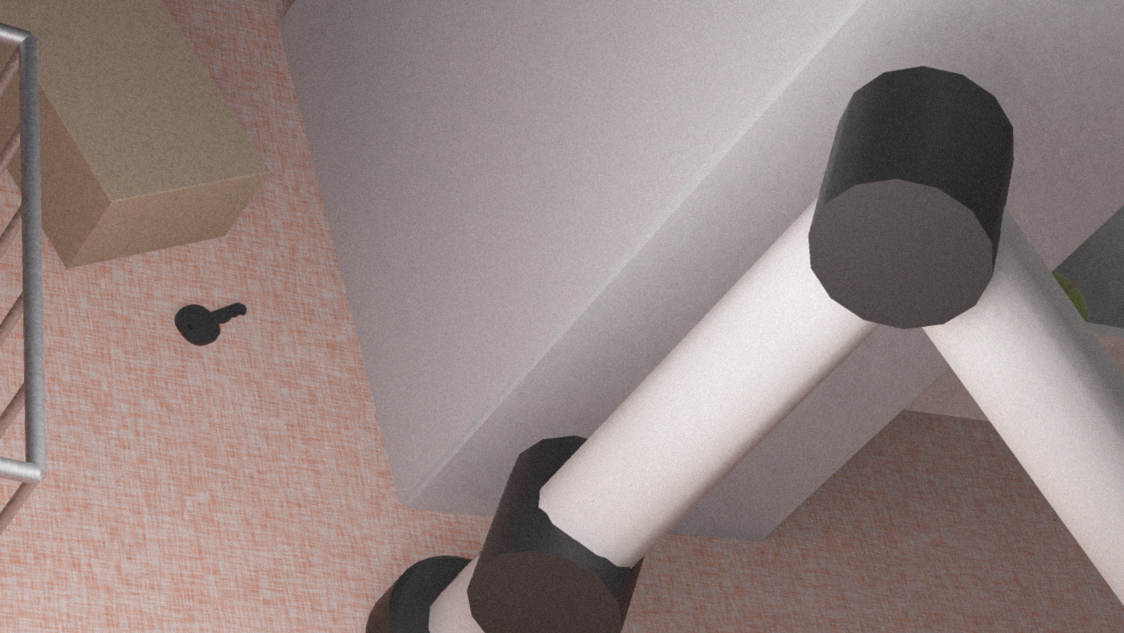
Of the key @ column 205, row 322 and pixel column 1119, row 10, the more remote from the camera is the key @ column 205, row 322.
Of pixel column 1058, row 548 and pixel column 786, row 447, the one sitting further away is pixel column 1058, row 548.
The difference in camera distance, pixel column 1100, row 198 minus pixel column 781, row 278, is twenty-two centimetres.
Of pixel column 397, row 6 and pixel column 591, row 622, the more distant from the viewpoint is pixel column 397, row 6.
The distance from the key @ column 205, row 322 to pixel column 1100, row 198 is fifty-one centimetres.
